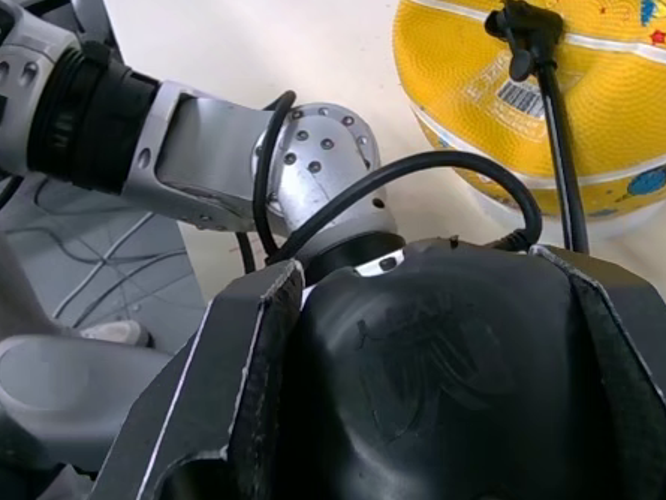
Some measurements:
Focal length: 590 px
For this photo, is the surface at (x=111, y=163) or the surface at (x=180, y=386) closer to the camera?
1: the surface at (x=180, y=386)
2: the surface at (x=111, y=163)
1
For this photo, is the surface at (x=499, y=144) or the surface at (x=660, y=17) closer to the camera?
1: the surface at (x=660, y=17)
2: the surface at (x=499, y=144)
1
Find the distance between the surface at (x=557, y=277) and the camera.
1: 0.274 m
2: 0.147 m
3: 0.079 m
3
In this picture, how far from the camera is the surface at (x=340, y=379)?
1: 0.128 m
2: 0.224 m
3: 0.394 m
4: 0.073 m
4
